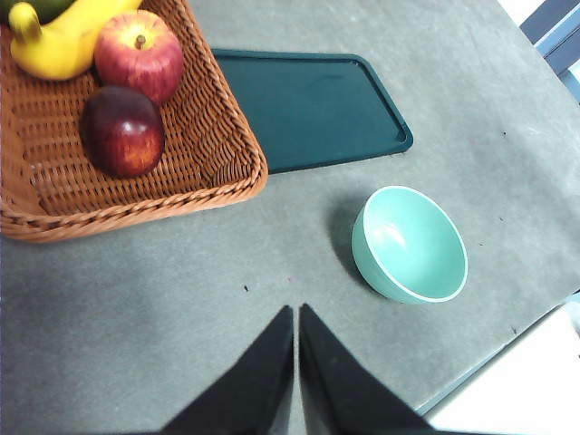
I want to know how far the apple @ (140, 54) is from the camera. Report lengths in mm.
324
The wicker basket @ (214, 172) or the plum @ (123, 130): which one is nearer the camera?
plum
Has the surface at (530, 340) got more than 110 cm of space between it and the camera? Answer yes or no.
no
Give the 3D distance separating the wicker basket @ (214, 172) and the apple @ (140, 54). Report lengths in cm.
10.9
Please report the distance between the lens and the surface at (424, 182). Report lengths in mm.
529
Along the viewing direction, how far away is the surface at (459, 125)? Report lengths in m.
0.636
